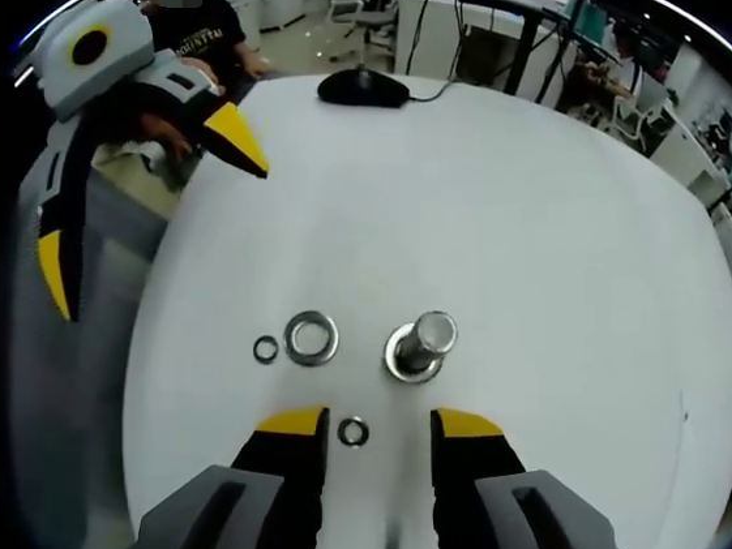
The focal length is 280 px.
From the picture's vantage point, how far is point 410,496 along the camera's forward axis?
12.8 centimetres

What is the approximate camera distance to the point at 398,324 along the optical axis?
176mm

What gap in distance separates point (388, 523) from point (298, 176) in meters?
0.278

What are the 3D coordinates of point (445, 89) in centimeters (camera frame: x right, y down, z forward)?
(11.0, -26.2, 31.4)

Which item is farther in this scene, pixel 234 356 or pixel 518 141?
pixel 518 141

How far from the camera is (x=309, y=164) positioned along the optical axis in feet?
0.788

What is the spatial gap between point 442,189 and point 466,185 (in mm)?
25

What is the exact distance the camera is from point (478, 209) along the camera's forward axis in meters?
0.218

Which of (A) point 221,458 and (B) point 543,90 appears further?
(B) point 543,90

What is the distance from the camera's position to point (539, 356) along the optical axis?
0.538 feet

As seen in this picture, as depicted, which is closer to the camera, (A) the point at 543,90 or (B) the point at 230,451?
(B) the point at 230,451

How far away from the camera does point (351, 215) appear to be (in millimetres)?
213

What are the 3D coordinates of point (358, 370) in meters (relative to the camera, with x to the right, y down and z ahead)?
(-0.005, 0.059, 0.163)

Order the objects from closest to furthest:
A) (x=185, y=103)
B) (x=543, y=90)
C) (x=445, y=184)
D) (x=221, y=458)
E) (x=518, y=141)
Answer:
(x=185, y=103)
(x=221, y=458)
(x=445, y=184)
(x=518, y=141)
(x=543, y=90)

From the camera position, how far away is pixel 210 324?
17.6 cm

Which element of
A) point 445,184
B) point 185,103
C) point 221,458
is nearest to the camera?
point 185,103

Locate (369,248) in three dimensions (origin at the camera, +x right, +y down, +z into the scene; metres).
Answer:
(0.003, -0.019, 0.201)

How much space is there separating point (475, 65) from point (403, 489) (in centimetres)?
236.6

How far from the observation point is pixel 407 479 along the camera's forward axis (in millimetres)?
133

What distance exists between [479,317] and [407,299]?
0.052 metres

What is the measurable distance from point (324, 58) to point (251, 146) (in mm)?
2726

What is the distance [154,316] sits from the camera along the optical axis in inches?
7.00

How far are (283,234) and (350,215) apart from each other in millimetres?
54
